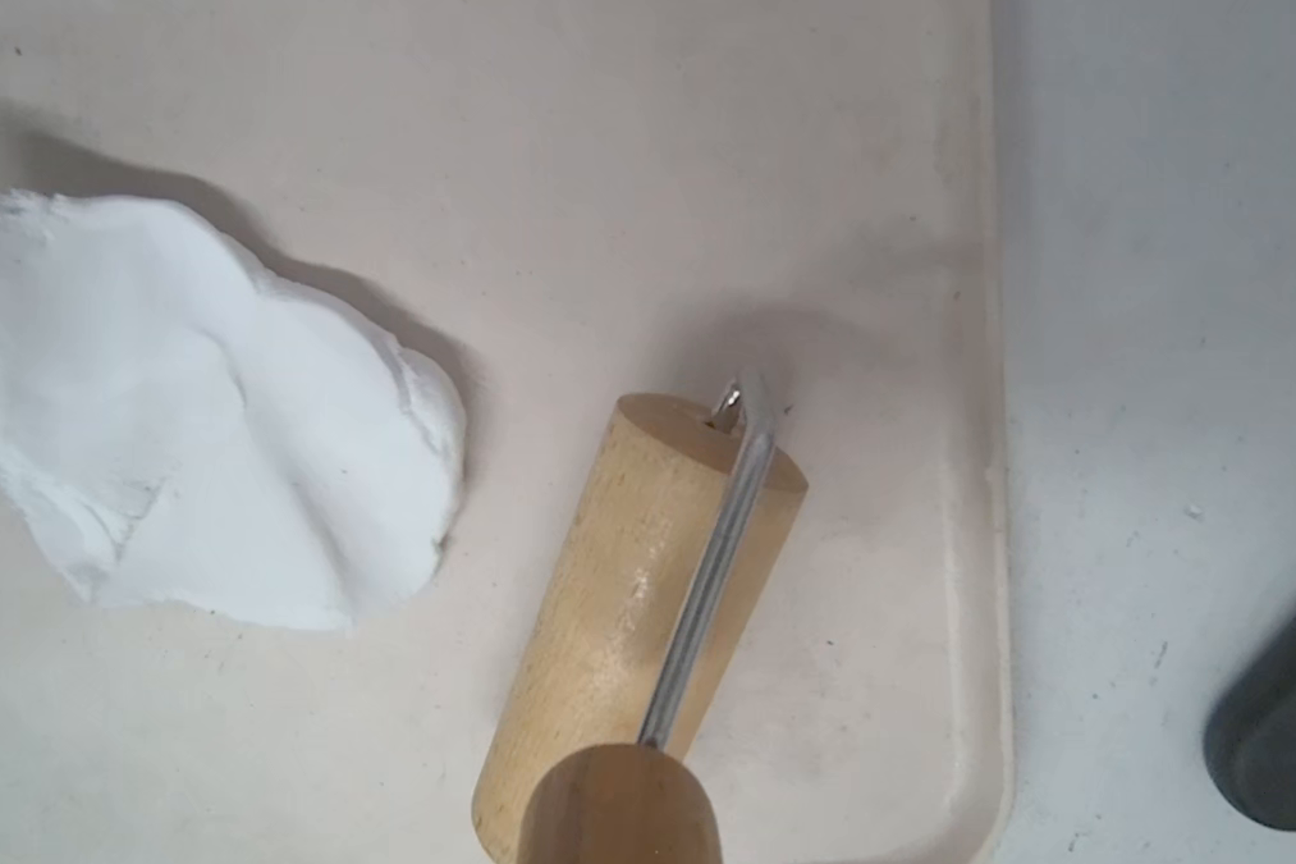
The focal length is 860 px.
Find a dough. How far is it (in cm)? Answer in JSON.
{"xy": [174, 420], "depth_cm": 18.2}
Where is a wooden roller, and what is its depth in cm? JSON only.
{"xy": [612, 593], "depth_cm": 15.4}
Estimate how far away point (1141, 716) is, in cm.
20.1
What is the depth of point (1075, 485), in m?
0.189
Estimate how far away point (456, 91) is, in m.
0.178
